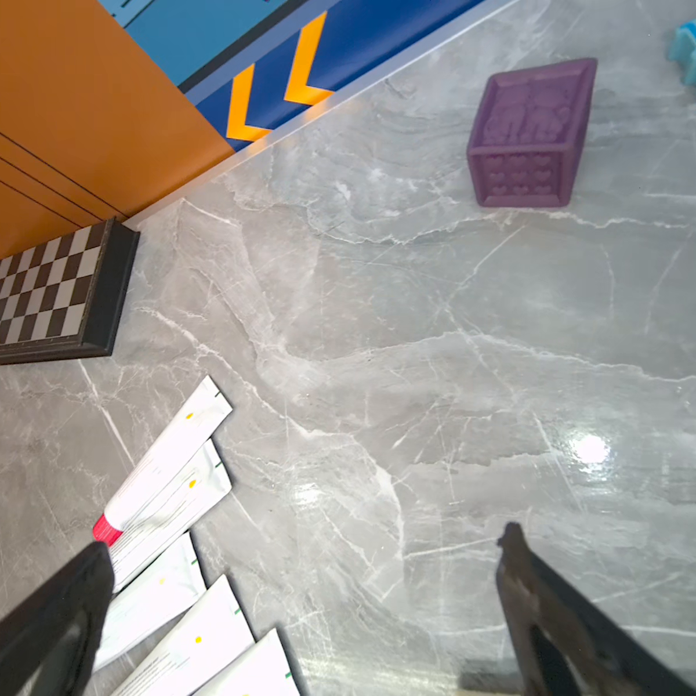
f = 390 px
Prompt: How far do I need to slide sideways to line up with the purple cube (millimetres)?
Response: 131 mm to the right

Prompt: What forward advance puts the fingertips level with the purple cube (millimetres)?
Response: 197 mm

